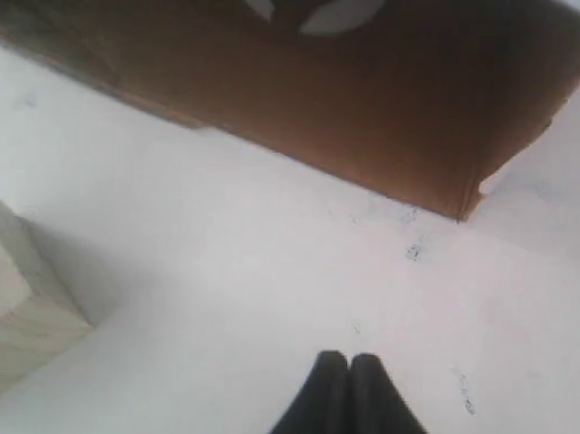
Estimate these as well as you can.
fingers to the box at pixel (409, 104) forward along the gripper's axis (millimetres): 179
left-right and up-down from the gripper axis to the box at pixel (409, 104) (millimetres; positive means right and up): (33, 42)
